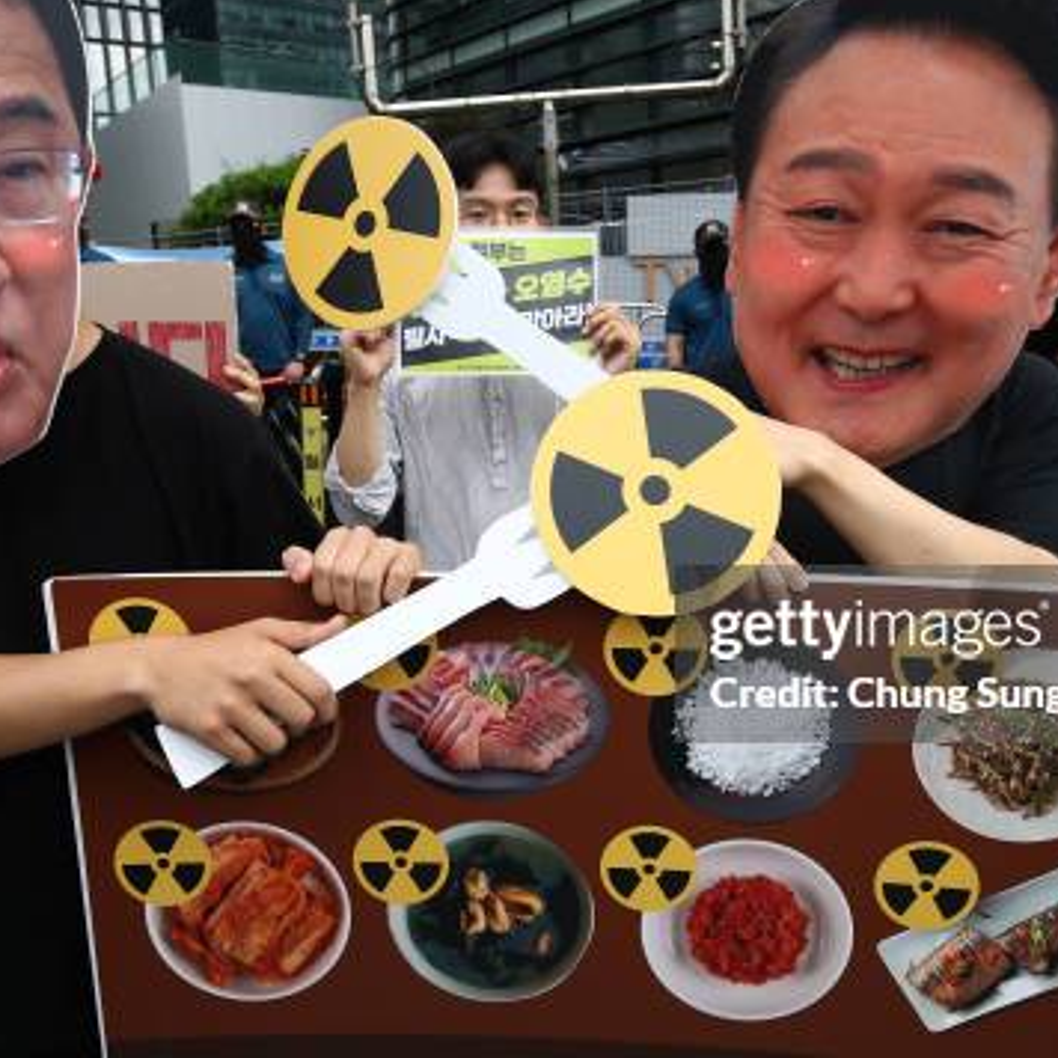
**How far does the radiation symbol paddle at <655, 494> lie from the point of view of this shot?**
87.9 centimeters

**How far does pixel <625, 881> lie from the point of view of this shot?**
96.9 centimeters

**How far does pixel <673, 839> lie from the point of view of this shot?**
95.4 centimeters

